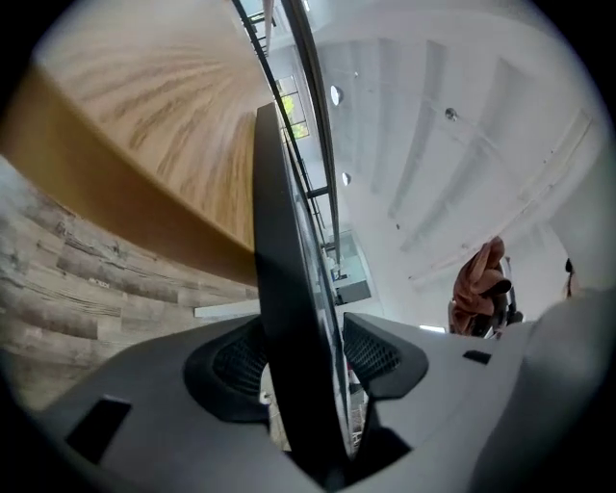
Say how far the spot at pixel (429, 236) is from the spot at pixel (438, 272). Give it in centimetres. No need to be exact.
108 cm.
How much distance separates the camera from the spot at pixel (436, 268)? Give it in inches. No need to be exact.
130 in.
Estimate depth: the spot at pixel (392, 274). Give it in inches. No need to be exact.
212 in.
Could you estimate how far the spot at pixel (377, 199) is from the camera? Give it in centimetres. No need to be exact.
611 cm.
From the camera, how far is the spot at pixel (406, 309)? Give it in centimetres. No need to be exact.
488 cm.
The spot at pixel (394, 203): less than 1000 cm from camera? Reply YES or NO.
YES.
